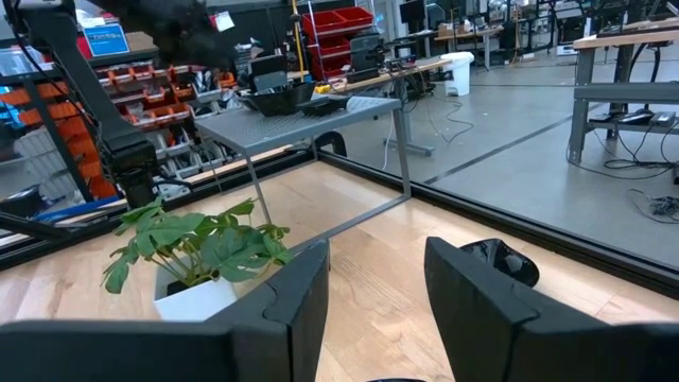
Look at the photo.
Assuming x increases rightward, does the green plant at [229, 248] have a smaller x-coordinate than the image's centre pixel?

yes

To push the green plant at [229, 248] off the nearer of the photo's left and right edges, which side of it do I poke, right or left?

right

